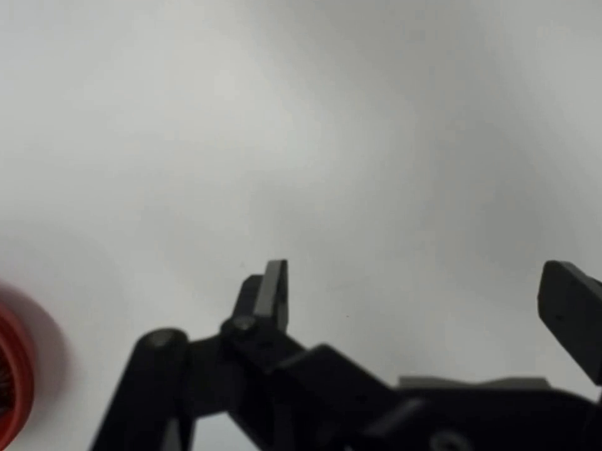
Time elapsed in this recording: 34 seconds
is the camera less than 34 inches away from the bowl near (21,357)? Yep.
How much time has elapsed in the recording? 34 seconds
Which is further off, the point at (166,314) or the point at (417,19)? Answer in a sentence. Looking at the point at (166,314) and the point at (417,19), the one further back is the point at (166,314).
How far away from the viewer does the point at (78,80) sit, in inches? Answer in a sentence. The distance from the camera to the point at (78,80) comes out to 14.7 inches.
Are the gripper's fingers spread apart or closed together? The gripper's fingers are spread apart.
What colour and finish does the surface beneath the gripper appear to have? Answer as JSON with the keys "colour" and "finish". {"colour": "white", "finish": "smooth"}
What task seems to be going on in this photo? Unclear; a gripper is over a surface
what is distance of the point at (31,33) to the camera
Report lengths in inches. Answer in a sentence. The estimated depth of the point at (31,33) from the camera is 14.5 inches.
